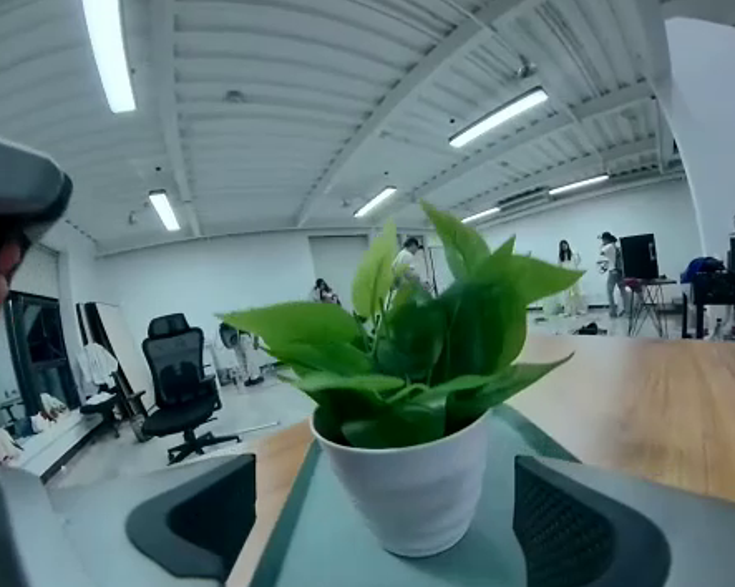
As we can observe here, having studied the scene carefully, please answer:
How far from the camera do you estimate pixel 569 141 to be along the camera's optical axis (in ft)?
9.917

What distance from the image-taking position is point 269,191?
3756 mm

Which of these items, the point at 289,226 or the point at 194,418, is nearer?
the point at 194,418

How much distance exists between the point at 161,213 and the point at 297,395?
2.885 m

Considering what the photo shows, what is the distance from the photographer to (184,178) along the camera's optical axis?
2.503 meters

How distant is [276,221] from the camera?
4867mm

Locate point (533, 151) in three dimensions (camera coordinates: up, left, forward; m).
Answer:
(2.408, -2.604, 3.428)

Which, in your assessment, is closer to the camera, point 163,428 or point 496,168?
point 163,428

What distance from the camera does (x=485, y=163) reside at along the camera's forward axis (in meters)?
3.478

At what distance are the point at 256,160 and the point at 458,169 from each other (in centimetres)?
301.9

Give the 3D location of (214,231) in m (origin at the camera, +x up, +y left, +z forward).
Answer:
(1.220, 2.800, 4.316)

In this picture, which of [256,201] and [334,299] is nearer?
[256,201]

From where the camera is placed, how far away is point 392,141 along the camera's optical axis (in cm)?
310.2

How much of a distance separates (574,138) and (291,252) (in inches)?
210.73

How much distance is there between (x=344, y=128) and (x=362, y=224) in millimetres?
3167

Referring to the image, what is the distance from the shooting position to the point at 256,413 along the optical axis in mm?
2429

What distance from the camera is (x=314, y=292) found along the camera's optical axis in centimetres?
522.3
